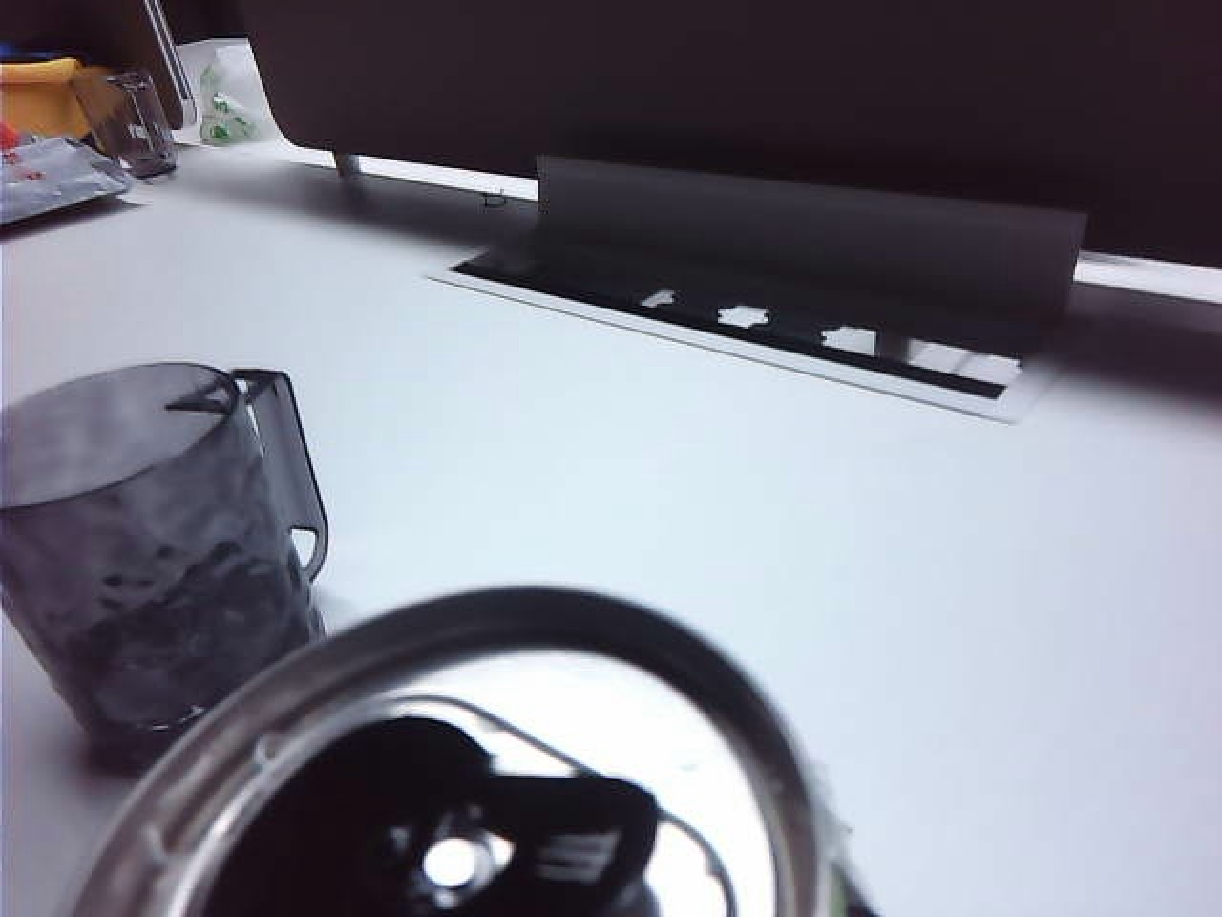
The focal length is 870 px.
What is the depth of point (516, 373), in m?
0.451
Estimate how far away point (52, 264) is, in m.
0.701
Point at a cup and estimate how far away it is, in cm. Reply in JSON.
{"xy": [159, 488], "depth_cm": 21.2}
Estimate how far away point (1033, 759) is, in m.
0.227
